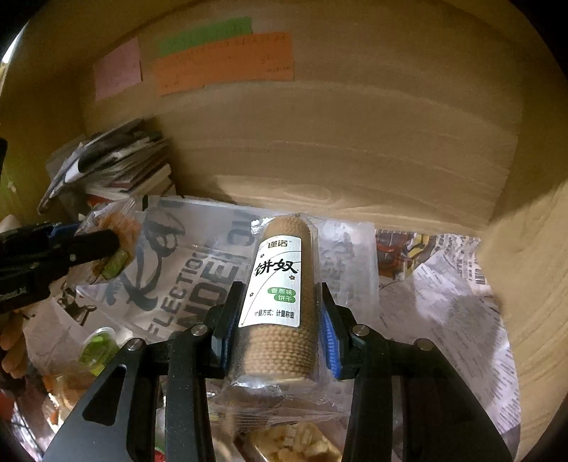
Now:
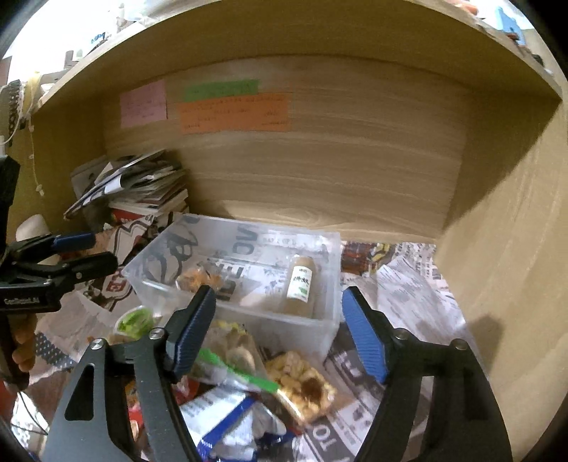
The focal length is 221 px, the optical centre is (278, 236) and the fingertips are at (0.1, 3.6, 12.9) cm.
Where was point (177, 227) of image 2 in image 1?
[156, 213]
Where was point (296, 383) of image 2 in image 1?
[300, 459]
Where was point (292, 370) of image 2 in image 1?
[295, 443]
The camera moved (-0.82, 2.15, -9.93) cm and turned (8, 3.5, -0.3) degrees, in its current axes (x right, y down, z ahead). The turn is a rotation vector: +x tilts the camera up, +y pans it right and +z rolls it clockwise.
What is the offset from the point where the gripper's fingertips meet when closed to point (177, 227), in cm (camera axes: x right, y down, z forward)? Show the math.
In image 1: (156, 213)
Lens distortion: too large to triangulate
Depth ≈ 33.1 cm
Right of the camera ≈ -16.2 cm
Down from the camera ≈ -1.4 cm
Offset = (right, down, depth) − fingertips = (-16.2, -1.4, 33.1) − (0.1, 3.6, 12.9) = (-16.3, -5.0, 20.2) cm
Between the fingers? no
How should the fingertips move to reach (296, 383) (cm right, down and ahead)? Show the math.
In image 1: (300, 459)
Lens distortion: too large to triangulate
Depth ≈ 16.3 cm
Right of the camera ≈ 1.6 cm
Down from the camera ≈ 12.9 cm
Offset = (right, down, depth) − fingertips = (1.6, 12.9, 16.3) − (0.1, 3.6, 12.9) = (1.5, 9.3, 3.4) cm
Between the fingers? no
